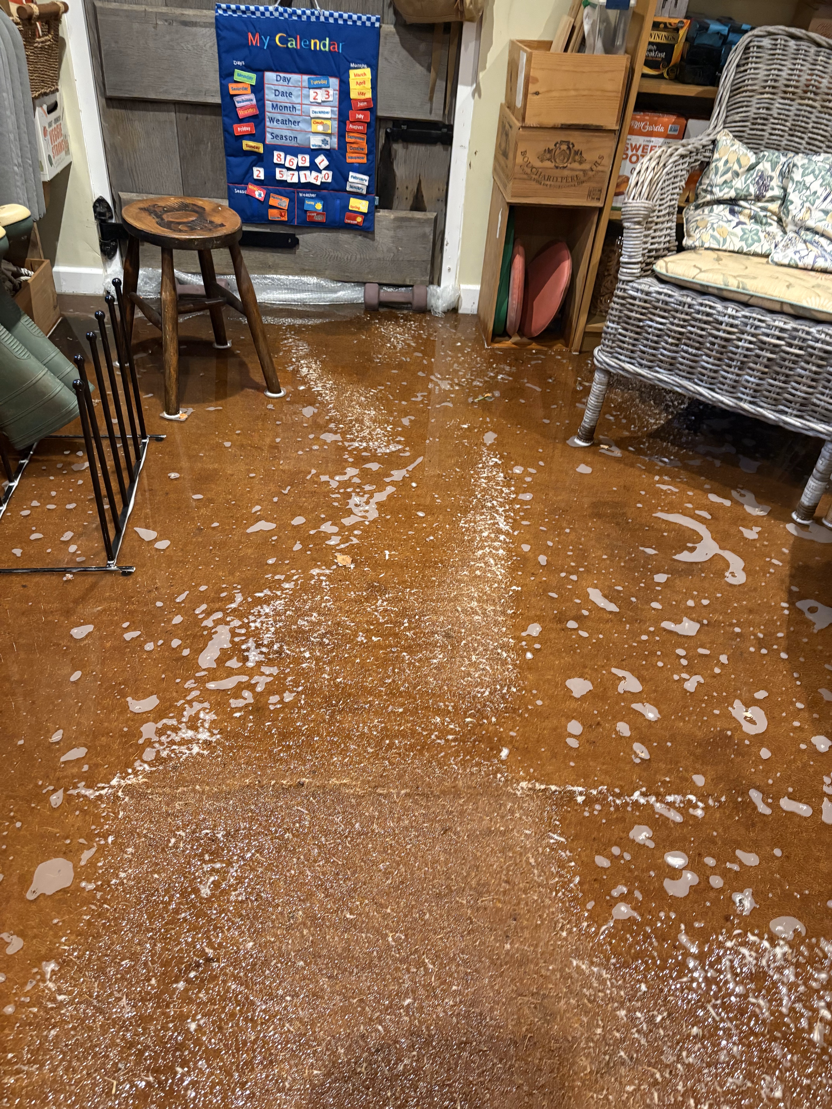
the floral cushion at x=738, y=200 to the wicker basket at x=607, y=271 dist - 48 cm.
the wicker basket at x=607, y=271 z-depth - 251 cm.
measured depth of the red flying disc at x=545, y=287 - 251 cm.
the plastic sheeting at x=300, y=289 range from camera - 265 cm.
